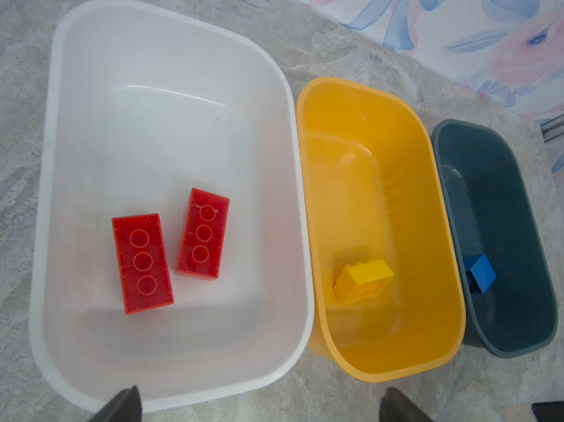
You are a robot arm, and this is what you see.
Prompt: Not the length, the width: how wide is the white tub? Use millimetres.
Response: 162

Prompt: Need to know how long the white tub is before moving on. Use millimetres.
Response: 246

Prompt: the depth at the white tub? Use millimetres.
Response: 143

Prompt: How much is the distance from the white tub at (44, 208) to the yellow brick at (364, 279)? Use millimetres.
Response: 240

